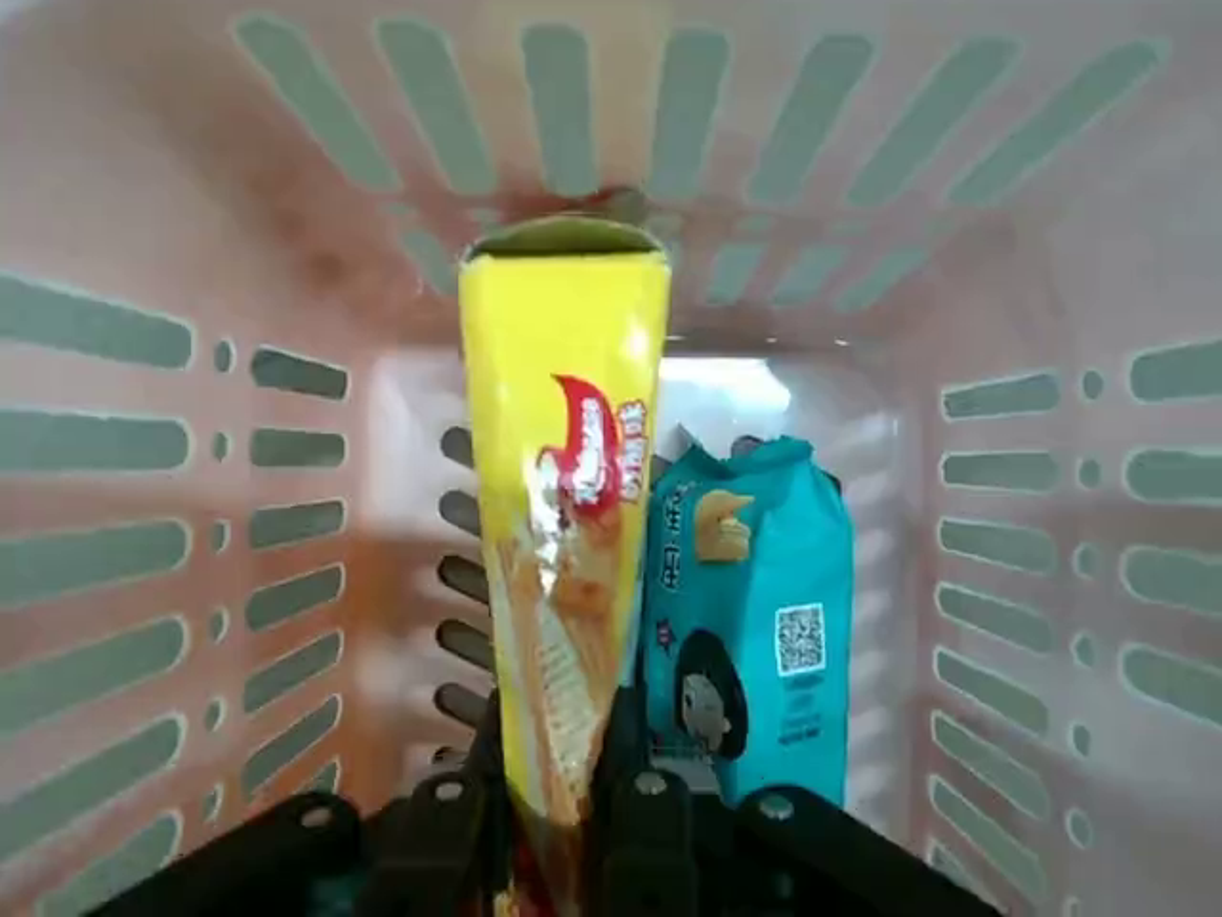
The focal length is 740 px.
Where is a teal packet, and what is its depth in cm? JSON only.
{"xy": [749, 549], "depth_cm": 15.9}
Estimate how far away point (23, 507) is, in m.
0.094
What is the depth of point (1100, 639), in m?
0.134
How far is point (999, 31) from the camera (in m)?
0.080
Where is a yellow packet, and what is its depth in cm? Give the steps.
Position in the image: (562, 295)
Endpoints: (512, 796), (571, 216)
Size in the image = √((571 - 512)² + (796 - 216)²) = 583 px
True size ≈ 9.2 cm
Distance = focal length · true size / size in the image = 740 · 9.2 / 583 = 11.7 cm
